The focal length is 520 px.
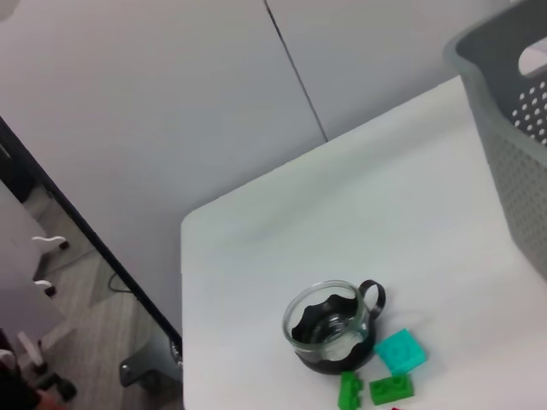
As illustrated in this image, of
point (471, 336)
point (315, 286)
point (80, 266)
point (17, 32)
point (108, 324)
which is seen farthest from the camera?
point (80, 266)

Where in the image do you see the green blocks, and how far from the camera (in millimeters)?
[373,389], 400 millimeters

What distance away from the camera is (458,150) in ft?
2.06

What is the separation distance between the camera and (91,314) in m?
2.15

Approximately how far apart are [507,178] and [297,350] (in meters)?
0.21

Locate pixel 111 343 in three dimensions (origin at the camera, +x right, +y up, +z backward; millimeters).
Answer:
(-616, -504, -1926)

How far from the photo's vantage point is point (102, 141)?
76.4cm

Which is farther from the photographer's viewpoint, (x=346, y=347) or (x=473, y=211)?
(x=473, y=211)

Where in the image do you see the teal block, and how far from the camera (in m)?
(400,352), 0.420 m

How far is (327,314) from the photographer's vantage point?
46.9 cm

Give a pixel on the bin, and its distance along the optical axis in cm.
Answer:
[513, 127], 33.7 cm

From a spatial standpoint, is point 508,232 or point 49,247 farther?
point 49,247

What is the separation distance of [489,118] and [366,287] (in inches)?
7.08

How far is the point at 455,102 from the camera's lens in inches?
28.47

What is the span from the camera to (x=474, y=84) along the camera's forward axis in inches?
13.91

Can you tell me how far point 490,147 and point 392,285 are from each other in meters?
0.17

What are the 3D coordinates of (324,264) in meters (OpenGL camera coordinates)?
(0.050, -0.063, -0.568)

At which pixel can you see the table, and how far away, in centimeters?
(343, 231), 59.9 centimeters

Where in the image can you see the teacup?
(331,326)

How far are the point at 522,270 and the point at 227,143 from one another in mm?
483

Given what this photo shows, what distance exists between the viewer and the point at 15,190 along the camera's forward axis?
11.306ft

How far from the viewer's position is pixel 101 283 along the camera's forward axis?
2.32 meters
